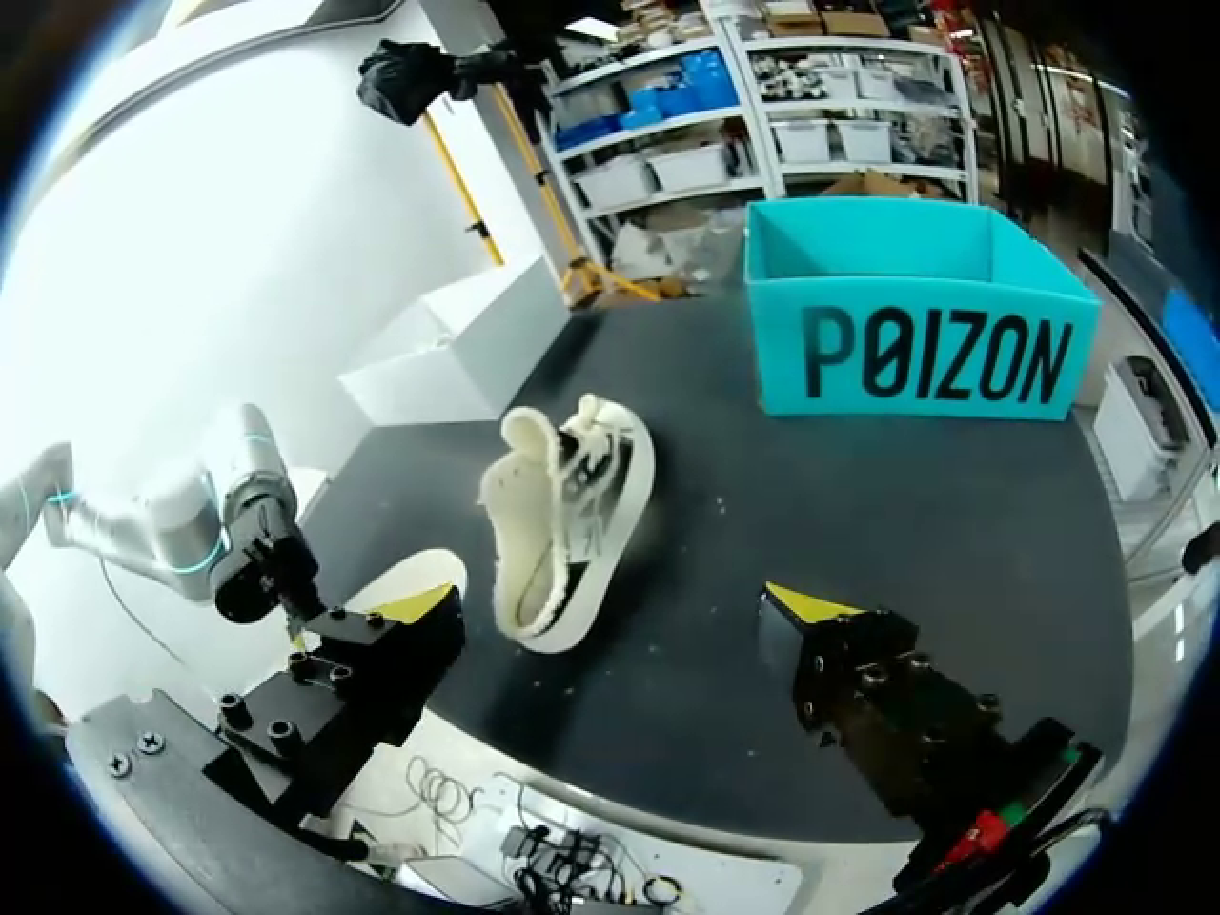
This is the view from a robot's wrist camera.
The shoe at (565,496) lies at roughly 29.7 cm from the camera.
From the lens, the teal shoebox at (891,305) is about 26.3 cm away.
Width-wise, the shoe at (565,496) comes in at 13.1 cm.
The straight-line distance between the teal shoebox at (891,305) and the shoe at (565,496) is 31.2 cm.
